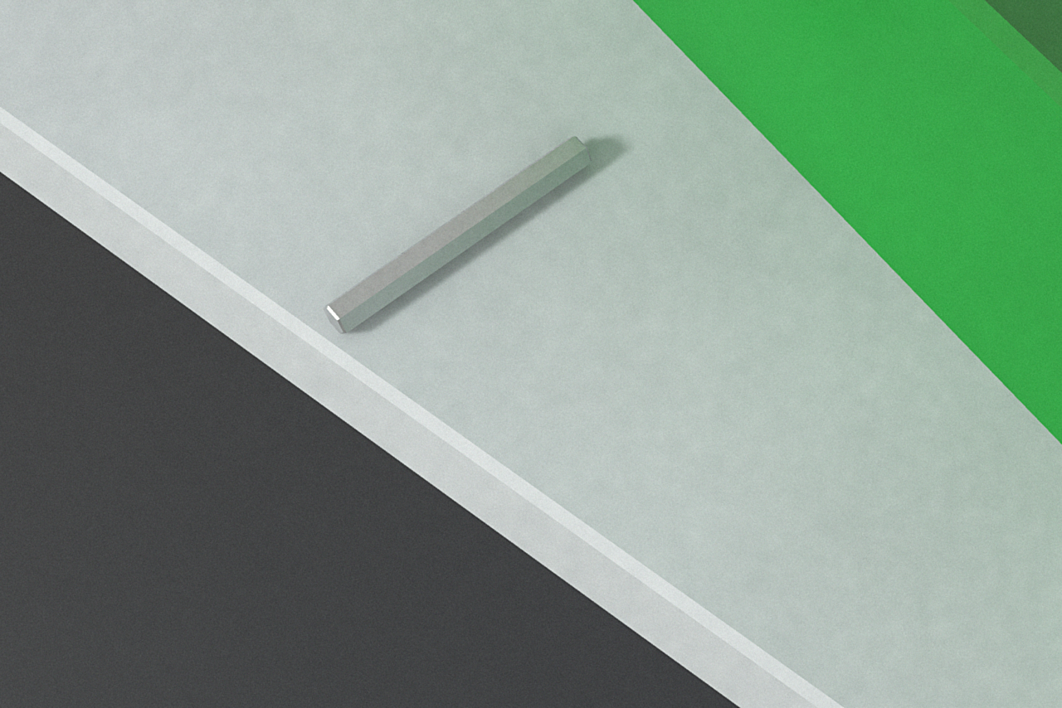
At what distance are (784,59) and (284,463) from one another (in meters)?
0.812

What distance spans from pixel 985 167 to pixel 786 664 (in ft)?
0.289

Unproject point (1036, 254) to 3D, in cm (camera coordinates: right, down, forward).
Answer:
(8.1, -1.6, 31.9)

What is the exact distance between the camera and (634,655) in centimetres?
108.5

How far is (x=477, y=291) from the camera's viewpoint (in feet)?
1.187

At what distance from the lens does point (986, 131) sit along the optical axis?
311 mm

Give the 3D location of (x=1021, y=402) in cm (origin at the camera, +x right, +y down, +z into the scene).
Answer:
(8.7, 0.9, 35.2)

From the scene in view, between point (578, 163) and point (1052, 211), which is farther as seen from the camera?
point (578, 163)

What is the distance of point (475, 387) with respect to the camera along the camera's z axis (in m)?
0.353

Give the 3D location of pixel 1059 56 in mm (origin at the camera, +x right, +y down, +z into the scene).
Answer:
(102, -57, 382)

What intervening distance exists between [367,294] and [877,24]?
0.101m

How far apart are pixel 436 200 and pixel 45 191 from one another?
8.3cm

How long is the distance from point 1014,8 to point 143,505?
81.5 centimetres

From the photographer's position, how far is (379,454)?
1138 millimetres

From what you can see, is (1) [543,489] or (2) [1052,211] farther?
(1) [543,489]

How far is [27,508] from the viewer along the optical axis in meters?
1.122

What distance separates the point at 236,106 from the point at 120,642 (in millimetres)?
756

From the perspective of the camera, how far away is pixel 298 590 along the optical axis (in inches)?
43.35

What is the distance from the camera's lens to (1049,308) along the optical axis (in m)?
0.326

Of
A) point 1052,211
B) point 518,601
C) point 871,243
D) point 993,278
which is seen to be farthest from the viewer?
point 518,601

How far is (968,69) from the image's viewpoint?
305 mm

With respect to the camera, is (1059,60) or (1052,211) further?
(1059,60)

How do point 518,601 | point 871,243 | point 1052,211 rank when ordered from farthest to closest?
point 518,601
point 871,243
point 1052,211
